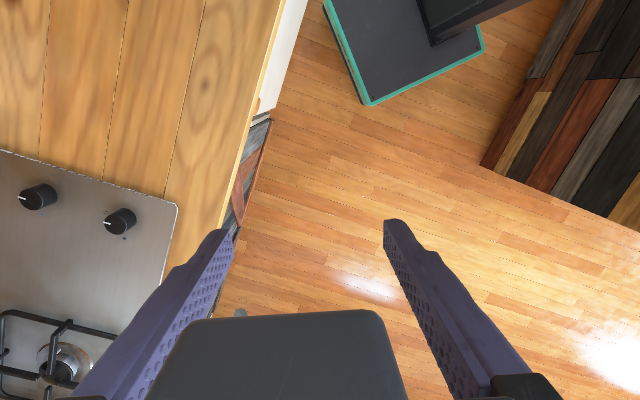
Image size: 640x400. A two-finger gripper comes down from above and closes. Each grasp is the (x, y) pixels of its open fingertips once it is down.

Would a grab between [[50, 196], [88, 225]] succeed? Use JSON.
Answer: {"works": false, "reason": "finger_hits_object"}

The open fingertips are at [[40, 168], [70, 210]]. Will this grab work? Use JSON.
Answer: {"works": false, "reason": "slips"}

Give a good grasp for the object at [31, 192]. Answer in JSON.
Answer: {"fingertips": [[31, 177], [54, 211]]}

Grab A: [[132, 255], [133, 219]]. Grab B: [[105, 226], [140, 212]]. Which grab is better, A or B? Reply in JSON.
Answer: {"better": "B", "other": "finger_hits_object"}

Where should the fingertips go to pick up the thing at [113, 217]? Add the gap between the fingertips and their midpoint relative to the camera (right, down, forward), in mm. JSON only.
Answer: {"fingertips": [[111, 204], [136, 232]], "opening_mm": 56, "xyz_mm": [-307, 30, 486]}

